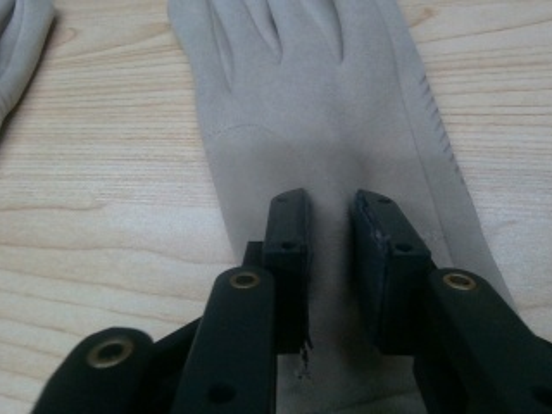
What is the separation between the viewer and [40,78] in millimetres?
178

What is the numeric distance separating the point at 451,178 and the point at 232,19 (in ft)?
0.381

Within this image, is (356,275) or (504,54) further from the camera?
(504,54)

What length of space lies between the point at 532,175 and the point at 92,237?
0.485 ft

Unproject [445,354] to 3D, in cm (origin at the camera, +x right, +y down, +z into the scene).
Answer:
(2.8, 2.5, 6.1)

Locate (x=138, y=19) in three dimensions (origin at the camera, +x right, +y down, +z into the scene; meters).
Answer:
(-0.067, -0.091, 0.184)

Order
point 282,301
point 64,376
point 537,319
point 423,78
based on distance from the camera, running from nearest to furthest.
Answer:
point 64,376
point 282,301
point 537,319
point 423,78

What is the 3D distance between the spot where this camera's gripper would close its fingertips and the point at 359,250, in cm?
2.3

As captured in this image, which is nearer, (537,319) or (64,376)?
(64,376)

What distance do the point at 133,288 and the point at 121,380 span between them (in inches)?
2.92

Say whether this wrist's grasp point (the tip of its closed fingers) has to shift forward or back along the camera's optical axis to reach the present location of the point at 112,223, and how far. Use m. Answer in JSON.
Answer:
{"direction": "forward", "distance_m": 0.023}

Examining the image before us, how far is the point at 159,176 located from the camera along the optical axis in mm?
140

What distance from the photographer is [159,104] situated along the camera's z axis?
0.513 ft

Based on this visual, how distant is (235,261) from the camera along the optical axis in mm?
107

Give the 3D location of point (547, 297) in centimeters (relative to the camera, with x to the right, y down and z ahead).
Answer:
(7.4, 2.5, 9.8)

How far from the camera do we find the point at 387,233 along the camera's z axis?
77 millimetres

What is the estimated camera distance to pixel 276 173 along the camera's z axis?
0.357 ft

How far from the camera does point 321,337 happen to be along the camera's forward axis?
8.7 centimetres

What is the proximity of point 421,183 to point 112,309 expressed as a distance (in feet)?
0.332

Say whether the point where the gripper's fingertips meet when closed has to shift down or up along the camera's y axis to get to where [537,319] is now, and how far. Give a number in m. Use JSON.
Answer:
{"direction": "down", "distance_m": 0.022}

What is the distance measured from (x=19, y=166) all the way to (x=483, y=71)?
7.27 inches

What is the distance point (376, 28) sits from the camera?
132 mm

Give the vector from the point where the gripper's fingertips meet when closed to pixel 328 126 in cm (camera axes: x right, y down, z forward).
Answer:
(0.2, -3.3, 0.1)

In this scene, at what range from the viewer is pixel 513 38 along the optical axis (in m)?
0.138

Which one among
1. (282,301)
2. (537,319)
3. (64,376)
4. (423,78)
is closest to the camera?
(64,376)

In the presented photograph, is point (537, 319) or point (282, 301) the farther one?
point (537, 319)

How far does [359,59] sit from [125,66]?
10.8cm
